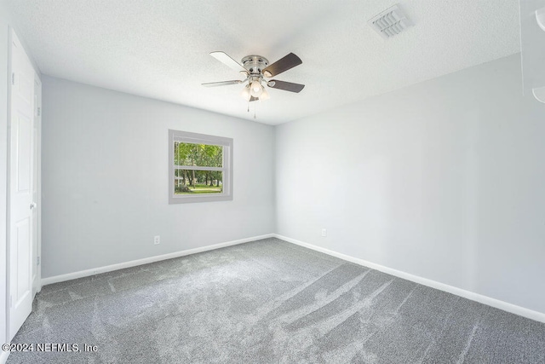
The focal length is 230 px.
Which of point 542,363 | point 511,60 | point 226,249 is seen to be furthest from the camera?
point 226,249

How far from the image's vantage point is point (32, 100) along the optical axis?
2.21 meters

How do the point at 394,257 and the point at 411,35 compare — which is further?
the point at 394,257

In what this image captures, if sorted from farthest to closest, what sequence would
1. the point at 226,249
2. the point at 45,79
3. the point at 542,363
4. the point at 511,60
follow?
the point at 226,249 → the point at 45,79 → the point at 511,60 → the point at 542,363

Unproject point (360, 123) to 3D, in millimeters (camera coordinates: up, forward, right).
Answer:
(885, 3482, 1327)

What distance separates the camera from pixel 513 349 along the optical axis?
176 centimetres

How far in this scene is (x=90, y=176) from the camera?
3.01m

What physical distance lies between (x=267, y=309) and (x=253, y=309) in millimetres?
143

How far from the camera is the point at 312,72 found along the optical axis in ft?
8.52

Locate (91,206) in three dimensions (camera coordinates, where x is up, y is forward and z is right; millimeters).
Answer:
(-322, 3020, -2363)

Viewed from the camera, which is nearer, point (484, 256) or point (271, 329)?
point (271, 329)

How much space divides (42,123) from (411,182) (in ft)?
14.9

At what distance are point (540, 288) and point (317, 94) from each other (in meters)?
3.07

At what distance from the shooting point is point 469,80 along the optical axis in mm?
2504

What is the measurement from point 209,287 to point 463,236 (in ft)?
9.57

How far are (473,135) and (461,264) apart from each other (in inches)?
56.0

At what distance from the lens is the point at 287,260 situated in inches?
143

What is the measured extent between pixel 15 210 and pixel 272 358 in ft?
7.51

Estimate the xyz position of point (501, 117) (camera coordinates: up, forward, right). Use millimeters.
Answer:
(648, 2316, 2299)

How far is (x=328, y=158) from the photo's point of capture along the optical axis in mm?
3961

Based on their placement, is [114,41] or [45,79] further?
[45,79]

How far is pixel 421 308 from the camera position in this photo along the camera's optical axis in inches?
90.4

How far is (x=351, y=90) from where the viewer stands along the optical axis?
312 cm
